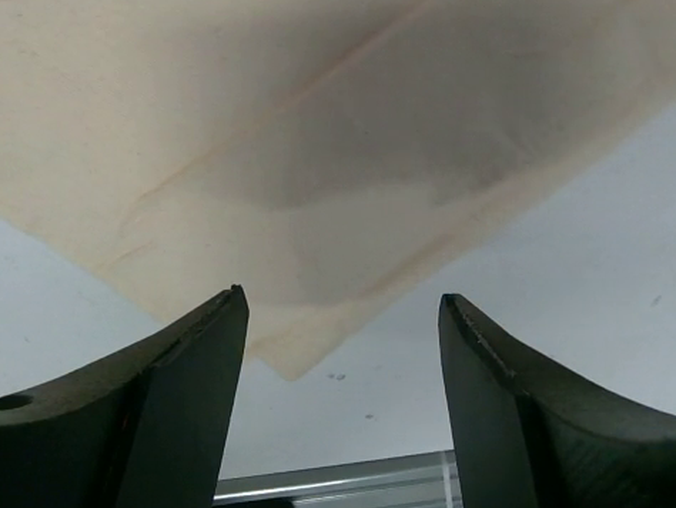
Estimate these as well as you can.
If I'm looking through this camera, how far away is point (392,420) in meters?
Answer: 0.318
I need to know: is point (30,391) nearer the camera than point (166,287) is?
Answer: yes
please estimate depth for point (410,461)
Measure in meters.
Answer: 0.346
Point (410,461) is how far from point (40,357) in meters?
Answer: 0.215
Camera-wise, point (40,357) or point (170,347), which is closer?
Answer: point (170,347)
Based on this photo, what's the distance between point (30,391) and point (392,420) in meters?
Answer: 0.259
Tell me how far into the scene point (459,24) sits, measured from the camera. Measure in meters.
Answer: 0.179
